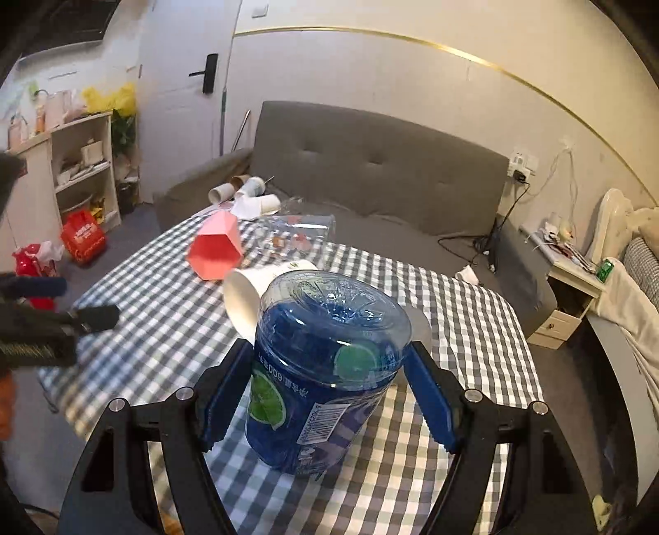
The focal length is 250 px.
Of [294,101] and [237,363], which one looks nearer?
[237,363]

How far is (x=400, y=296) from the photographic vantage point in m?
0.311

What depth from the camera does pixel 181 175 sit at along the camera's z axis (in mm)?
802

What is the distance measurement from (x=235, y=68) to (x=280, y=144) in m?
0.578

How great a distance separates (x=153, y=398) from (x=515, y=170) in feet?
4.445

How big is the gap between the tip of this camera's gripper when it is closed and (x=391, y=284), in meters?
0.216

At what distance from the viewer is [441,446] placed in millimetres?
162

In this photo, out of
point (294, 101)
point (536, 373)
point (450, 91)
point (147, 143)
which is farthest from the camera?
point (147, 143)

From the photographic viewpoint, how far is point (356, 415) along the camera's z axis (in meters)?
0.098

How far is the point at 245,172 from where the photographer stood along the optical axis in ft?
3.655

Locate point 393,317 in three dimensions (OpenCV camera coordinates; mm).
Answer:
(29, 18, 109)

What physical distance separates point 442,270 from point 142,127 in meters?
2.102

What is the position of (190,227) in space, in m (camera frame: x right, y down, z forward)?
(-0.236, -0.085, 0.380)

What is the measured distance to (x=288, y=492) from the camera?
0.124m

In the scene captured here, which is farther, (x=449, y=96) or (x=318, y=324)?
(x=449, y=96)

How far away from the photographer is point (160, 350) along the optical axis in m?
0.194

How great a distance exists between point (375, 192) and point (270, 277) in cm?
92.4

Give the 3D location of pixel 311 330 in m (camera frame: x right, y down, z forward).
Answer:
(-0.006, 0.019, 0.087)

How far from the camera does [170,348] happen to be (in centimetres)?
19.9

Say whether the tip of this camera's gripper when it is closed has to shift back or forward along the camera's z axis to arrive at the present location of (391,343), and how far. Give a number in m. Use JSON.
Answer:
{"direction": "back", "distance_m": 0.033}

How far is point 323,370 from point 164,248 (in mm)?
347

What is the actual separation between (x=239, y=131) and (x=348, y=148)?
0.622 metres

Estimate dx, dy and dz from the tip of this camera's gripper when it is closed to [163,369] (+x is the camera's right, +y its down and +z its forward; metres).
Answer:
(-0.148, 0.045, 0.051)

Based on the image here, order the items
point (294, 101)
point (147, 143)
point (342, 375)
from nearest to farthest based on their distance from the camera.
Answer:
1. point (342, 375)
2. point (294, 101)
3. point (147, 143)

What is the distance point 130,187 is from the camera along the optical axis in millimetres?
1429

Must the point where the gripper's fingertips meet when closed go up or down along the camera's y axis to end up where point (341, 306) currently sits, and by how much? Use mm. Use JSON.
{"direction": "up", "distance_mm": 24}

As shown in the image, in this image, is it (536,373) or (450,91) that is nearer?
(536,373)
